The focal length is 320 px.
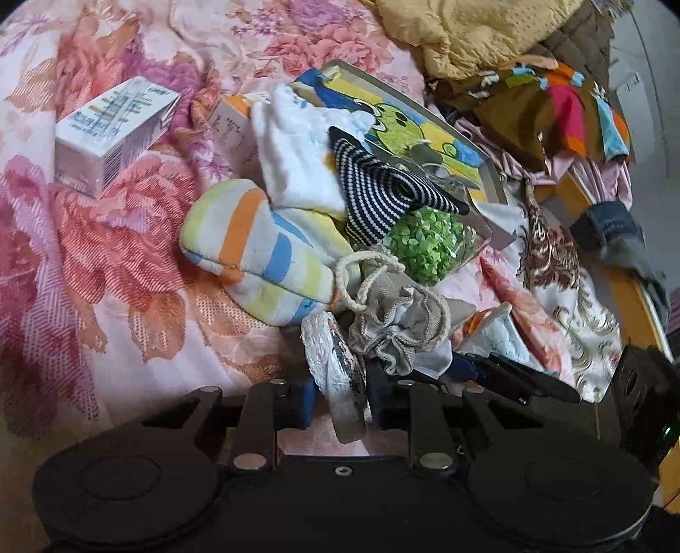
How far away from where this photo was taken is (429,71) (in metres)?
0.59

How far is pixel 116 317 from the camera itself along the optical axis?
0.11 metres

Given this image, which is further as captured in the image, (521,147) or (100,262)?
(521,147)

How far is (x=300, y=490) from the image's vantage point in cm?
5.2

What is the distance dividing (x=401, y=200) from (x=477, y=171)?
1.351ft

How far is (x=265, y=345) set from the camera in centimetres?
15.5

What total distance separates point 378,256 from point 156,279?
0.407ft

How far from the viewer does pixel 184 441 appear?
6.3 centimetres

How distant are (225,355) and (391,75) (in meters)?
0.65

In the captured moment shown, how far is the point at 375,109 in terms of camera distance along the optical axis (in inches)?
18.14

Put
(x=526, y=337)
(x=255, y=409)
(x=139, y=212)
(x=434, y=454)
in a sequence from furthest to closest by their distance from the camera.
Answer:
(x=526, y=337), (x=139, y=212), (x=255, y=409), (x=434, y=454)

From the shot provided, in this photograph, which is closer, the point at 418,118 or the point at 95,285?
the point at 95,285

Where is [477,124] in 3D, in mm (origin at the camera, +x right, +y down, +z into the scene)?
(274, -348, 546)

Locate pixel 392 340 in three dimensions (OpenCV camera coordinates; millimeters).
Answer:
(24, 22, 153)

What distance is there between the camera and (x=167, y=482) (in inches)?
1.86

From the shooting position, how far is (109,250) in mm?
121

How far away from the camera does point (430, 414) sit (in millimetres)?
83

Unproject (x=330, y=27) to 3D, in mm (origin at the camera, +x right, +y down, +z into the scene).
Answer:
(-26, -512, 450)

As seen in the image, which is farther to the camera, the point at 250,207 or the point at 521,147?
the point at 521,147

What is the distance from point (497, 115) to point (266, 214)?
60.2 cm

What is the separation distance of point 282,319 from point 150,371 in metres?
0.07

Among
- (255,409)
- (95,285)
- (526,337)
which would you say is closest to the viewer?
(255,409)

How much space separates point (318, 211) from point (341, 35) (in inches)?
20.45
